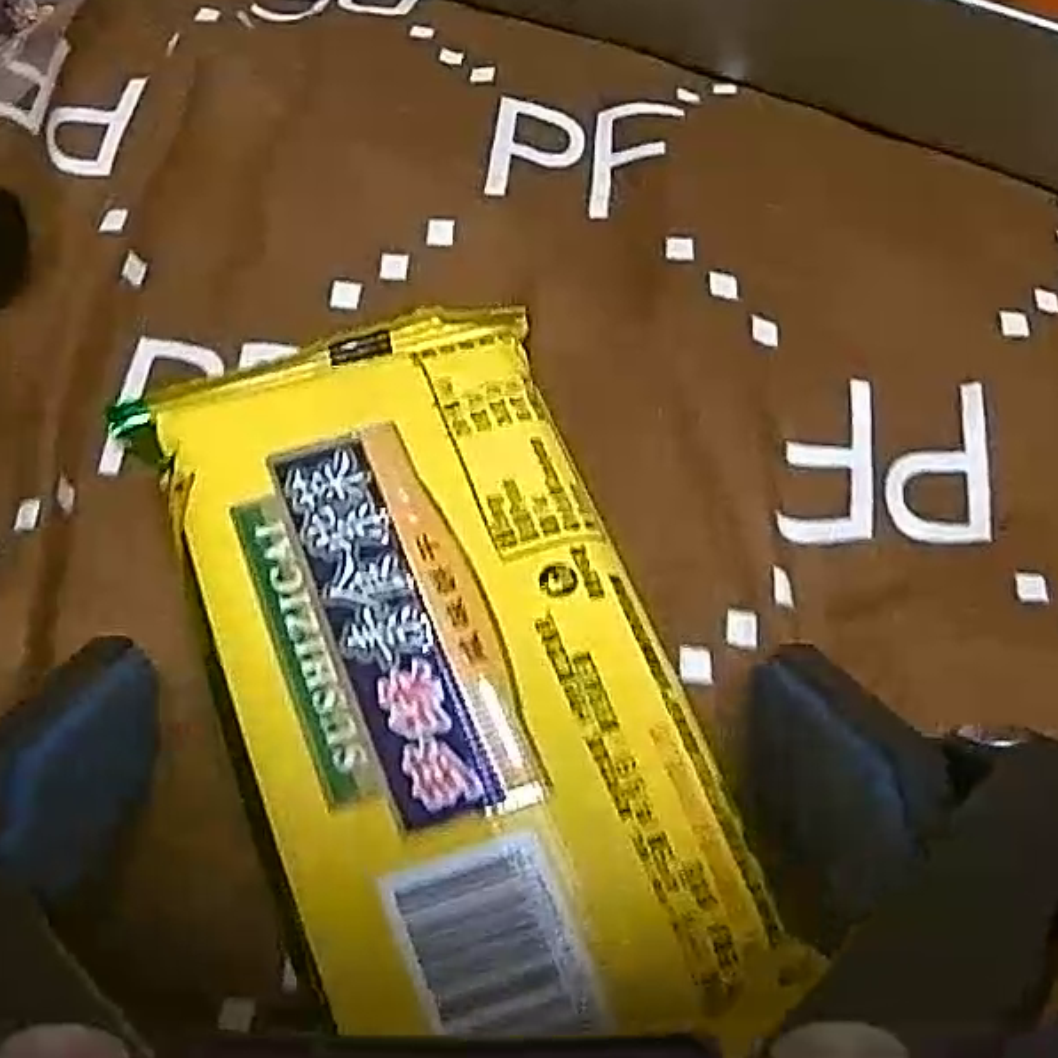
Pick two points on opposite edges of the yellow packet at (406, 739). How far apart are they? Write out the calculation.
Physical size ≈ 5.0 cm
Opposite edges: (252, 795), (663, 648)
Size in the image = sqrt((663 - 252)^2 + (795 - 648)^2) = 436 px
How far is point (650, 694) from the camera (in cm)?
14.6
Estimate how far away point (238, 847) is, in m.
0.142
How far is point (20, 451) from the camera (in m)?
0.178
